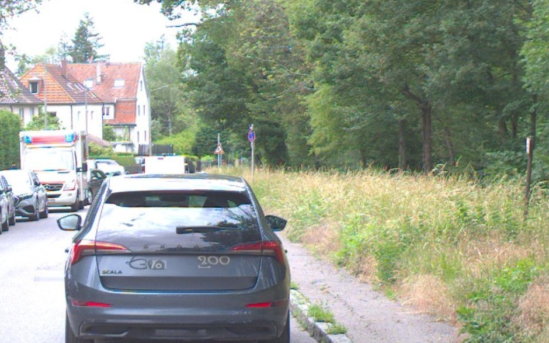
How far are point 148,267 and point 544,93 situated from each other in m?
28.4

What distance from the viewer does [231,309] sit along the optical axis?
46.4ft

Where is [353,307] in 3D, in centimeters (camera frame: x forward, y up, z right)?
(2028, -136, 80)

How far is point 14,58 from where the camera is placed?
56698mm

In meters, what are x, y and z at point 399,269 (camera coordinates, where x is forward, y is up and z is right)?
(23.53, -1.14, 1.46)

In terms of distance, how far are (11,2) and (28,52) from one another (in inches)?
310

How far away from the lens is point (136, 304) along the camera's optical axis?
1410cm

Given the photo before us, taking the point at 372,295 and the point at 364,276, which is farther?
the point at 364,276

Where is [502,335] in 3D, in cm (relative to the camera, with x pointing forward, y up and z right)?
(1521, -123, 172)

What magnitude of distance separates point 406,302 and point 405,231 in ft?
17.2

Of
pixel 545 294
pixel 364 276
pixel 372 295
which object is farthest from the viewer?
pixel 364 276

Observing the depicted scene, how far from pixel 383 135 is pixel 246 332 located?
174 ft

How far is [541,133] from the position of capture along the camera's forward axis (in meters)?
43.0

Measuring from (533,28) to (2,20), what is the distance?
1883 cm

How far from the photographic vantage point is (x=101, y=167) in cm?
6971

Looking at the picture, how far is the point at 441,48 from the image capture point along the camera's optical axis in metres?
42.8

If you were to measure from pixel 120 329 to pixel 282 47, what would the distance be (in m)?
62.6

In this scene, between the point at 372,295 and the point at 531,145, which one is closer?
the point at 372,295

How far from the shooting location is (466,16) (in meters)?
42.1

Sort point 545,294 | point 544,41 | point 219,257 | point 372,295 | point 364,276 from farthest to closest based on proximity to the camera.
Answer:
point 544,41 > point 364,276 > point 372,295 > point 545,294 > point 219,257

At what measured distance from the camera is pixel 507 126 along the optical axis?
4654cm

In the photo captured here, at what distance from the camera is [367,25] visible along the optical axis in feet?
170
